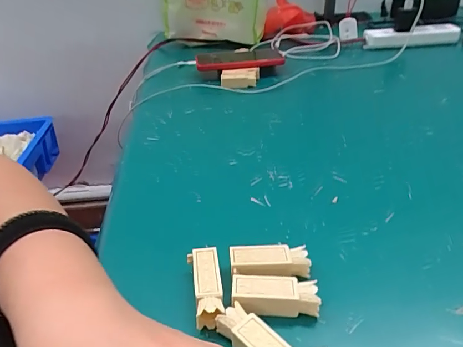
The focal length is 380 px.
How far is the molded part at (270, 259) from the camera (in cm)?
29.9
